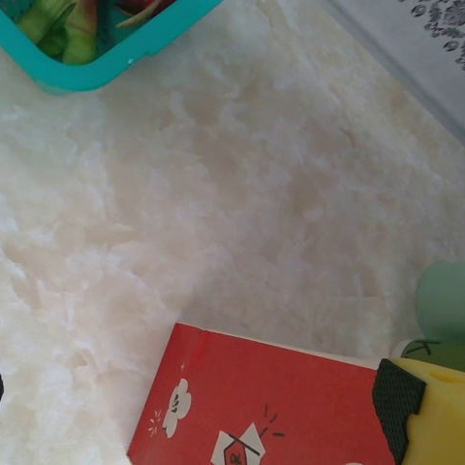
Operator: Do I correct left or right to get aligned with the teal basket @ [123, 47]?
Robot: Left
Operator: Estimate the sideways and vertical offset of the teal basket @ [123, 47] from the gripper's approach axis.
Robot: 36 millimetres left, 73 millimetres up
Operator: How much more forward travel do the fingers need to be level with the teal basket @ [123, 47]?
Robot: 169 millimetres
